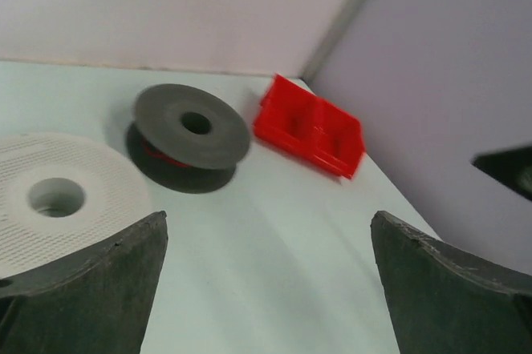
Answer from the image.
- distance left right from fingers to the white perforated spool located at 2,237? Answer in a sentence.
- Relative to the jaws, the side-to-side position of the white perforated spool located at 2,237 is 25.1 cm to the left.
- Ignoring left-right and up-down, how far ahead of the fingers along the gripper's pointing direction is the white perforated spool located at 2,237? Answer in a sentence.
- Moving straight along its axis, the tool tip reaches the level of the white perforated spool located at 2,237 after 7.8 cm.
